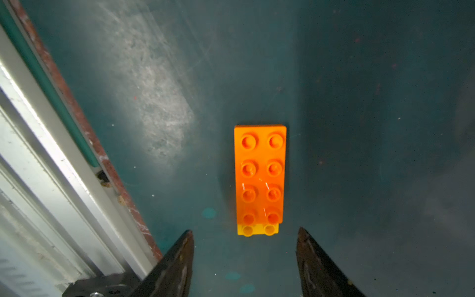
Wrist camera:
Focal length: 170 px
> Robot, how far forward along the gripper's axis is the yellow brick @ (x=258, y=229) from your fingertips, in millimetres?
20 mm
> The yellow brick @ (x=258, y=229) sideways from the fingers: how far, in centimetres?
right by 1.3 cm
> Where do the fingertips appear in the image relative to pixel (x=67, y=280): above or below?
above
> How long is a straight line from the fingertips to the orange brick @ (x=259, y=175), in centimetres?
3.9 cm
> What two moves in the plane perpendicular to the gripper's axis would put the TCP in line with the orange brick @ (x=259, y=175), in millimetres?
right by 13 mm; up by 23 mm
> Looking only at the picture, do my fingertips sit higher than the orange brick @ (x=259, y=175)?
no
